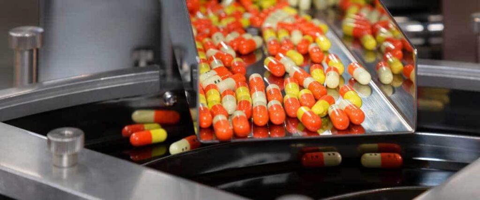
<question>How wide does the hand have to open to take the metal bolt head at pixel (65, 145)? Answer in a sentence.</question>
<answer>From the image, the width of the metal bolt head at pixel (65, 145) is estimated at 15 mm.</answer>
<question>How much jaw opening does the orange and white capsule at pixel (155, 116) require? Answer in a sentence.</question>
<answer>The real width of the orange and white capsule at pixel (155, 116) is roughly 6 mm.</answer>
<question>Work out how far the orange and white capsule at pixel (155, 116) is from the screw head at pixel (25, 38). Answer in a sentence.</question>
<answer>The estimated distance from the screw head at pixel (25, 38) to the orange and white capsule at pixel (155, 116) is 76 mm.</answer>
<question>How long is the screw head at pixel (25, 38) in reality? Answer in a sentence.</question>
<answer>The real-world length of the screw head at pixel (25, 38) comes to approximately 17 mm.</answer>
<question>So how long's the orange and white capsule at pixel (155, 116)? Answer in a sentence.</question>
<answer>The length of the orange and white capsule at pixel (155, 116) is about 23 mm.</answer>
